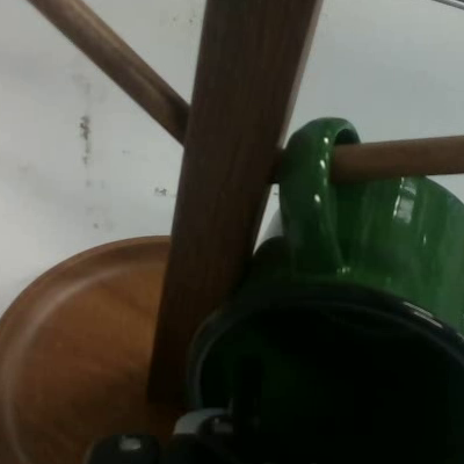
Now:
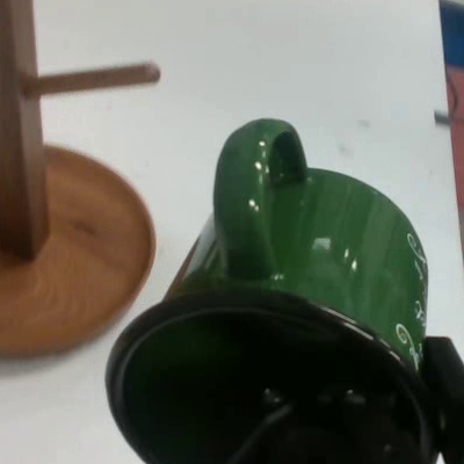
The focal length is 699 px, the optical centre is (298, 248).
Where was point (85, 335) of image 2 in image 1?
out of view
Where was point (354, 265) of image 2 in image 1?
moved
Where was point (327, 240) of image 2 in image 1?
moved
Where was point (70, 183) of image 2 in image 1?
hidden
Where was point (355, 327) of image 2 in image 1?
moved
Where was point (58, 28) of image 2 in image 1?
hidden
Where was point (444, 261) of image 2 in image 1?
out of view
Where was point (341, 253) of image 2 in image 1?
moved
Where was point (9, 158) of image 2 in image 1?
[214, 275]
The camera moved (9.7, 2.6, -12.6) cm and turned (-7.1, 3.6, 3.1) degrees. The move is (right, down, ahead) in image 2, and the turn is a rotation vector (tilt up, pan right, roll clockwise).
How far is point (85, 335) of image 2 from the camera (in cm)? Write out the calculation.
Same point in image 1: out of view, so can't triangulate
Depth: about 39.6 cm
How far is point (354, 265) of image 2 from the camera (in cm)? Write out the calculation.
Same point in image 1: it moved, so can't triangulate
Depth: about 15.9 cm
